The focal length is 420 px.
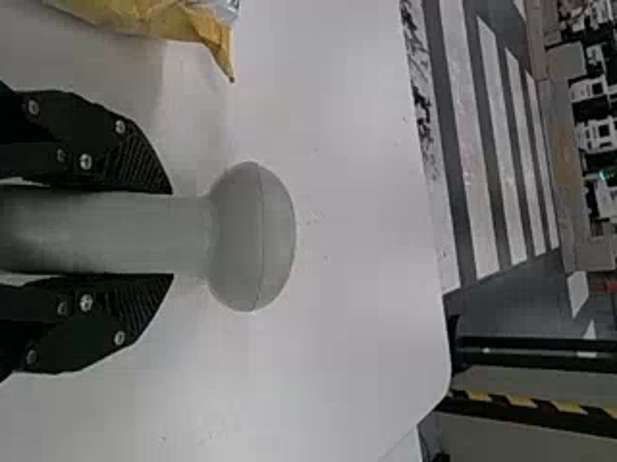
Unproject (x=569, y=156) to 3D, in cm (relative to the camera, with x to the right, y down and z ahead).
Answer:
(395.8, -112.9, 635.5)

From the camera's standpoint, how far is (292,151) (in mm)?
320

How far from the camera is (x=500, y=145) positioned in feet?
12.338

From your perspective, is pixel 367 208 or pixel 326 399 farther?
pixel 367 208

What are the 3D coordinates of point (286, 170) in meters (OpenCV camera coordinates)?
(-0.017, -0.045, 0.312)

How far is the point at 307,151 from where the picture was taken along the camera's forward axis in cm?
33.5

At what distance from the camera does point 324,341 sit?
325mm

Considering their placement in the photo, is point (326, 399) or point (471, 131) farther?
point (471, 131)

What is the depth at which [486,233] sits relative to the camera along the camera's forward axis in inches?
124.31

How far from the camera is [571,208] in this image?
232.76 inches

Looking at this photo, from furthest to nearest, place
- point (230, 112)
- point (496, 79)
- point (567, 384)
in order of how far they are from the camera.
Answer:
point (496, 79), point (567, 384), point (230, 112)

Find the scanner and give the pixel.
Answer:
(249, 235)

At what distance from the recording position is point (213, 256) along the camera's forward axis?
195 mm

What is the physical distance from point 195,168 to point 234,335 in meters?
0.105

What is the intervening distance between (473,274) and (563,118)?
4.931 meters

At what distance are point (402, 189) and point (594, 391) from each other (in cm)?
209.7

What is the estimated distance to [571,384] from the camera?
203.7 centimetres

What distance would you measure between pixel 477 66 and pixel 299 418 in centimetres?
383.7
